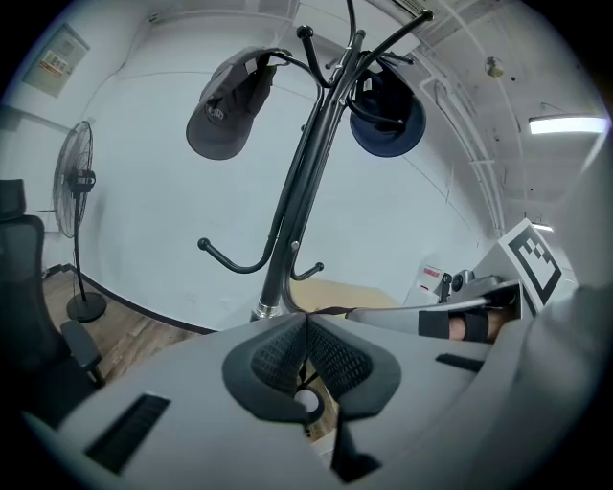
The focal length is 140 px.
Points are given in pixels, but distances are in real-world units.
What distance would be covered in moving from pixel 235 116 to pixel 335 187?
104.4 centimetres

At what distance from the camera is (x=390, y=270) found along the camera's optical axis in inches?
61.40

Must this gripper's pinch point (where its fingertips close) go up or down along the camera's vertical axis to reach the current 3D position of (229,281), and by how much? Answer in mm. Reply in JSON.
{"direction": "down", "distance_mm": 235}

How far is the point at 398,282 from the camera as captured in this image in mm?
1662

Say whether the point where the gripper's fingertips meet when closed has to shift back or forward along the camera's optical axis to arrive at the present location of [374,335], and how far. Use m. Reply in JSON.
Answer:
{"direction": "back", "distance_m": 0.041}

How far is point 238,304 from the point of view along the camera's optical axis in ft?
3.512

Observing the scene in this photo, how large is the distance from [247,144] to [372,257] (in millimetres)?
1508

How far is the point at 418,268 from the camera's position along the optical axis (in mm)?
1756

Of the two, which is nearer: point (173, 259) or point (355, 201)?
point (173, 259)

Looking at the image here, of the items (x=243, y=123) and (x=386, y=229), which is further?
(x=386, y=229)

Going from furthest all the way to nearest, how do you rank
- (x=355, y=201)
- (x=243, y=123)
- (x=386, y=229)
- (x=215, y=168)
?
(x=386, y=229) → (x=355, y=201) → (x=215, y=168) → (x=243, y=123)

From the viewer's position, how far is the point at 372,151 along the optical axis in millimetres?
224

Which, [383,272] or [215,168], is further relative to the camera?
[383,272]

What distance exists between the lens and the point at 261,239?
1.046m

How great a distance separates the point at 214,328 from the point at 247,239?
0.862 metres

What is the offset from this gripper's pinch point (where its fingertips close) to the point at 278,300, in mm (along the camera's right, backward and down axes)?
(-53, -115, 37)

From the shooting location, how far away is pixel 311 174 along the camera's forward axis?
0.197 m

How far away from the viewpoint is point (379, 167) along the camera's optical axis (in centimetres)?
128.4

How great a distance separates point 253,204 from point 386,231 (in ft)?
4.333

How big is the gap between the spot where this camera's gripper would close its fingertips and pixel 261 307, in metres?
0.148

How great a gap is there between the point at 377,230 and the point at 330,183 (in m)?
0.682

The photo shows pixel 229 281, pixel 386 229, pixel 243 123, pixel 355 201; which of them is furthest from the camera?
pixel 386 229

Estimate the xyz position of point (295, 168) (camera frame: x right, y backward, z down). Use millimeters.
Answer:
(-16, -204, -114)

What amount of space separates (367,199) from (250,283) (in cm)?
127.8

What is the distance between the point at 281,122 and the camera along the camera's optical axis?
3.061ft

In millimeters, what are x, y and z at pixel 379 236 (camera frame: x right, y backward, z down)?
(767, -1415, -78)

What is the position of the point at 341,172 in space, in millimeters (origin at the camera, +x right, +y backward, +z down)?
(308, -1169, -625)
